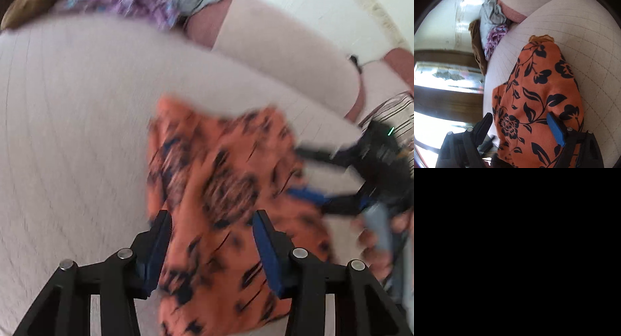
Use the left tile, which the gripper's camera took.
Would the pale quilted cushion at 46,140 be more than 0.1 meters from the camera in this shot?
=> yes
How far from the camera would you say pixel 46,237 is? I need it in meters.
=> ~0.150 meters
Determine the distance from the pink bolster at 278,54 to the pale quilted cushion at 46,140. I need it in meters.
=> ~0.669 meters
